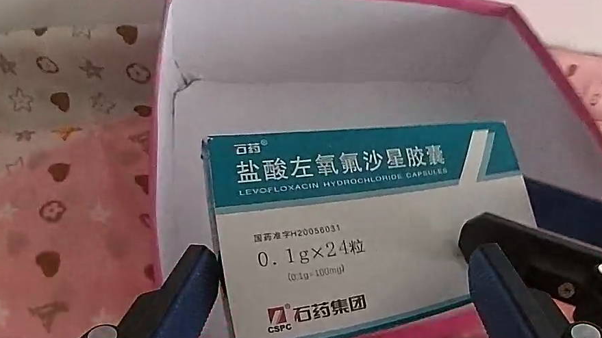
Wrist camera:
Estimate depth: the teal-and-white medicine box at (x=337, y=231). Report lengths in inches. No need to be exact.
5 inches
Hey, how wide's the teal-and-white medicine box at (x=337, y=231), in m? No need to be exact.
0.06 meters
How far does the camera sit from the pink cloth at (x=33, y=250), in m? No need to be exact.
0.22 meters
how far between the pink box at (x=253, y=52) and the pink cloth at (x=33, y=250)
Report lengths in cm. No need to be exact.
22 centimeters
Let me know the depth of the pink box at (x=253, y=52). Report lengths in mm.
325 millimeters
